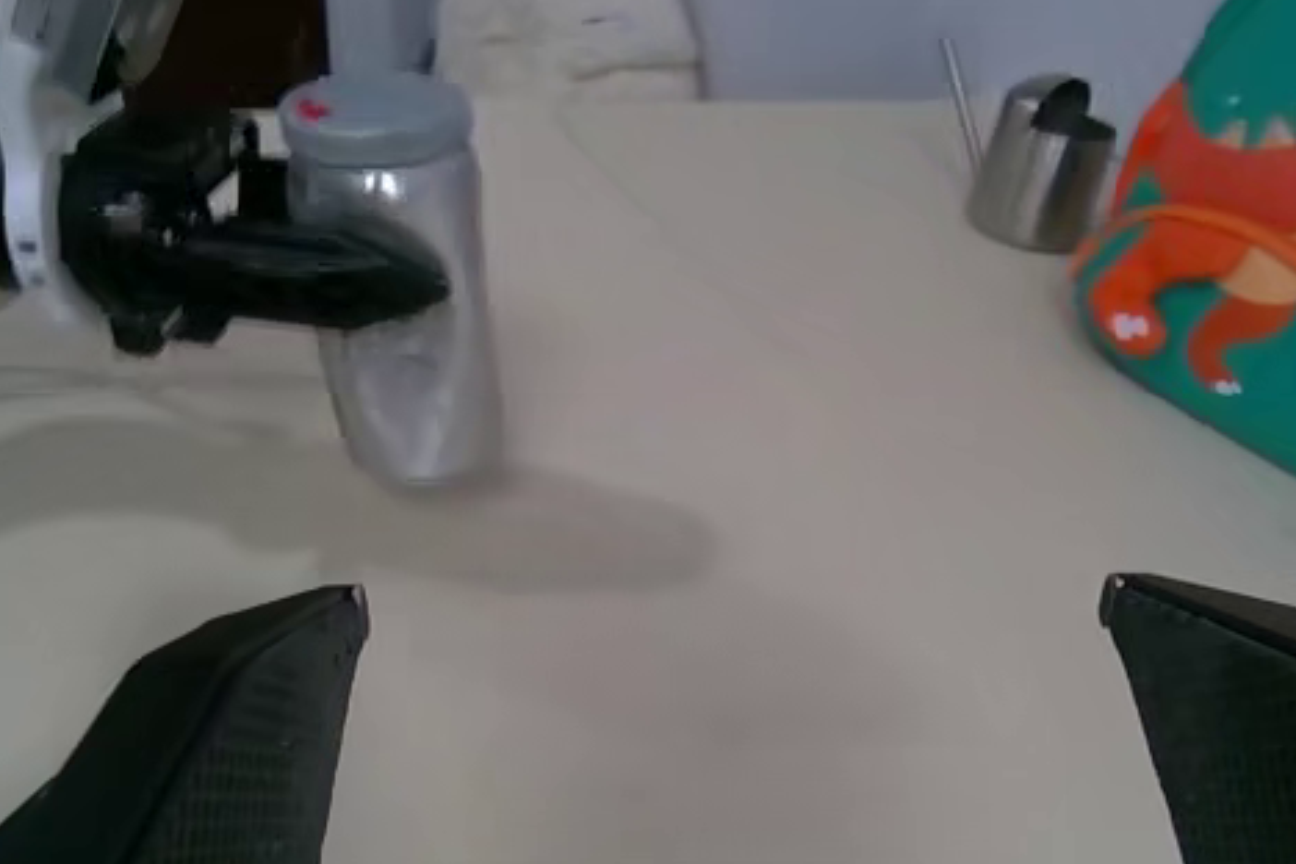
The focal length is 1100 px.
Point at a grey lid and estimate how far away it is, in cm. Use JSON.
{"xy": [391, 117], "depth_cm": 31.2}
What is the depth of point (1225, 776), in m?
0.083
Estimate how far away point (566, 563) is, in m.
0.386
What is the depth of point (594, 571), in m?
0.384
